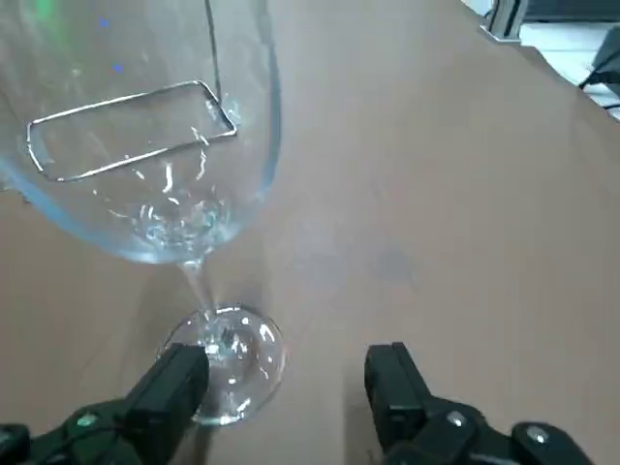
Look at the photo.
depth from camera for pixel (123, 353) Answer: About 0.208 metres from the camera.
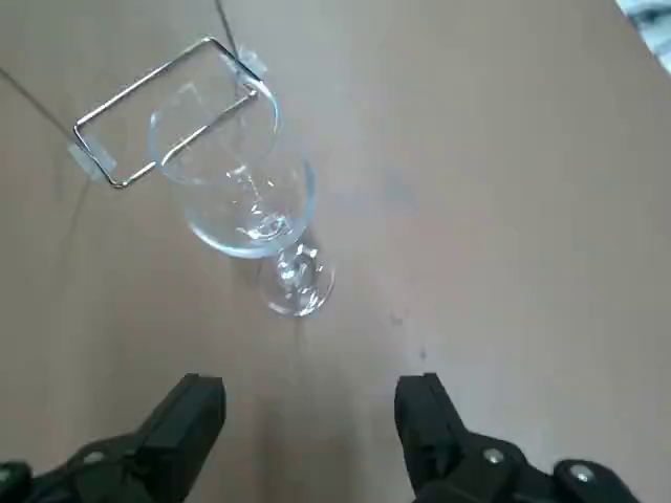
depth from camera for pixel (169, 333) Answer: About 0.354 metres from the camera.
